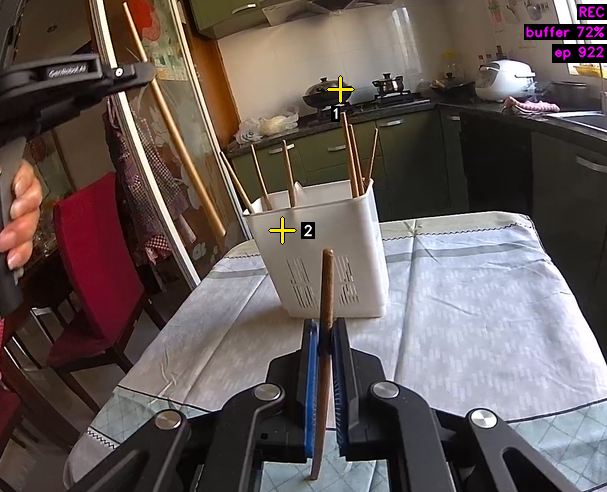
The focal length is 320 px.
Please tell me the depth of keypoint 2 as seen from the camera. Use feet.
1.1 feet

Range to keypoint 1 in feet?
5.8 feet

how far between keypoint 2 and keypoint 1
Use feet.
5.7 feet

